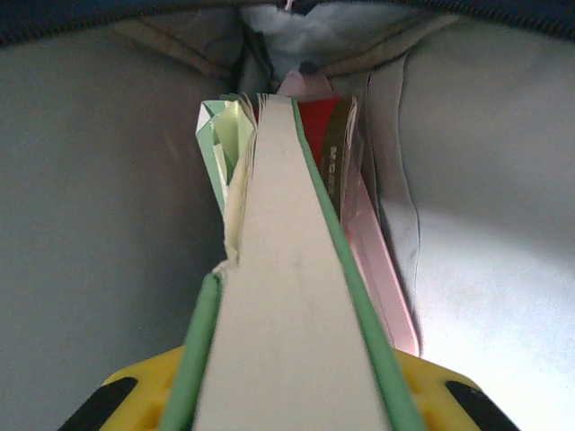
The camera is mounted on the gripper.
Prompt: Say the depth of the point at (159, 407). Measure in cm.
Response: 5.7 cm

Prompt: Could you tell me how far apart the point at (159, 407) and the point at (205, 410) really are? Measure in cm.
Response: 1.0 cm

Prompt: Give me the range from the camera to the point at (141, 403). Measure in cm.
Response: 5.7 cm

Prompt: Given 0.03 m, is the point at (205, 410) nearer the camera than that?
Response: No

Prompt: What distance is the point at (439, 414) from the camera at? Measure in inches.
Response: 2.2 in

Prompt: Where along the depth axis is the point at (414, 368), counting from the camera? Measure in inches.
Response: 2.7 in

